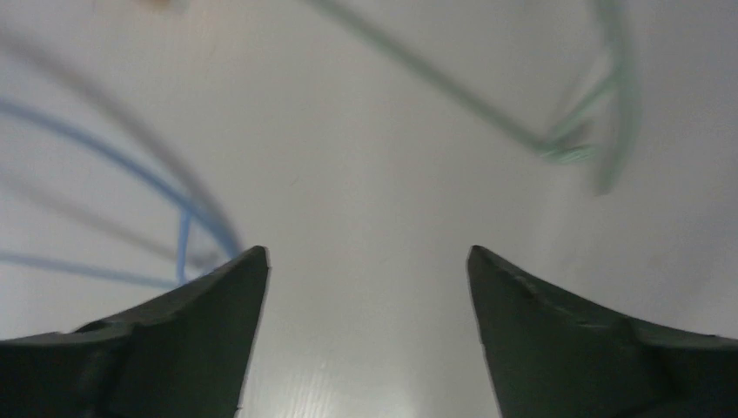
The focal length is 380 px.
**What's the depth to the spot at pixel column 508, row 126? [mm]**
The spot at pixel column 508, row 126 sits about 236 mm away.

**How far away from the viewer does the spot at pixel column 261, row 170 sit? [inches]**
10.1 in.

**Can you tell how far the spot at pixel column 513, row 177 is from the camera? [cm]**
It's 24.3 cm away.

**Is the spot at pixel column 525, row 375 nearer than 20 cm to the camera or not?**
Yes.

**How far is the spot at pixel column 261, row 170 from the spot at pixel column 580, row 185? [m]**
Somewhere around 0.212 m.

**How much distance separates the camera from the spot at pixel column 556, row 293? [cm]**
Approximately 9.5 cm.

